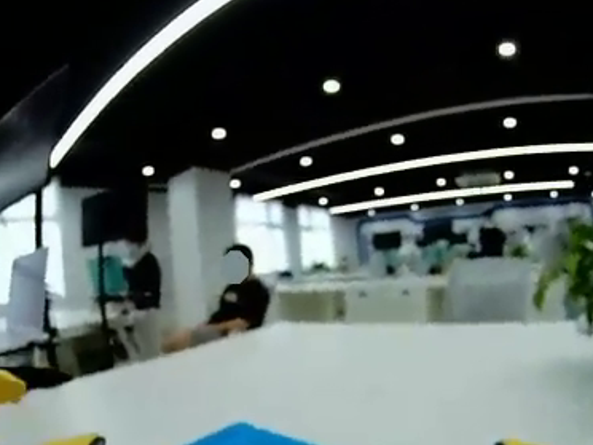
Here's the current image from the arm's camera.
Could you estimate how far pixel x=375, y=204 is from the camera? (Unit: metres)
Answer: Pixel x=375, y=204 sits 5.53 m from the camera.
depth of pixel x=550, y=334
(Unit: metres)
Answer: From where the picture was taken, pixel x=550, y=334 is about 0.70 m away.
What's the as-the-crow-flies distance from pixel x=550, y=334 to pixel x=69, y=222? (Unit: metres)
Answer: Measured point to point, pixel x=550, y=334 and pixel x=69, y=222 are 4.40 m apart.
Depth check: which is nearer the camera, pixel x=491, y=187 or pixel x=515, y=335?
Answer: Comparing pixel x=491, y=187 with pixel x=515, y=335, the nearer to the camera is pixel x=515, y=335.
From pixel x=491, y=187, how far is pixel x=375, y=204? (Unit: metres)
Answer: The estimated distance from pixel x=375, y=204 to pixel x=491, y=187 is 1.99 m.
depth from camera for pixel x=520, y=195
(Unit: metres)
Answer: Pixel x=520, y=195 lies at roughly 4.64 m from the camera.
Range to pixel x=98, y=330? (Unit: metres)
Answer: In camera coordinates, pixel x=98, y=330 has a depth of 1.73 m.
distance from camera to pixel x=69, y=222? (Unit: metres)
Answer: Pixel x=69, y=222 lies at roughly 3.43 m from the camera.
